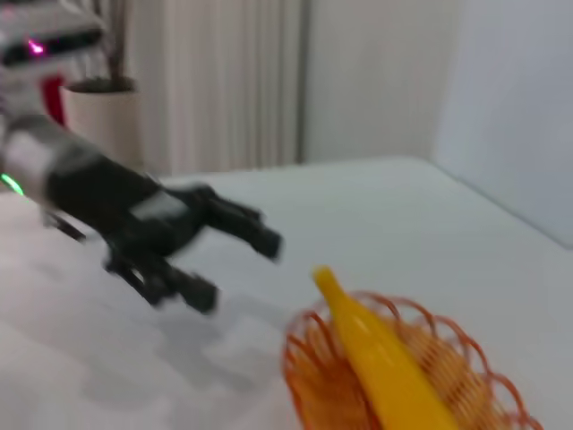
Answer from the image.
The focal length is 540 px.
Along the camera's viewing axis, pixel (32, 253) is 20.4 inches out.
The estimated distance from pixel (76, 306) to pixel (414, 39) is 31.9 inches.
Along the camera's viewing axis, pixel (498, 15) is 23.7 inches out.
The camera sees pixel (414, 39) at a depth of 40.1 inches.
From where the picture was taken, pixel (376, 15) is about 45.6 inches away.
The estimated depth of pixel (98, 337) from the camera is 15.9 inches.
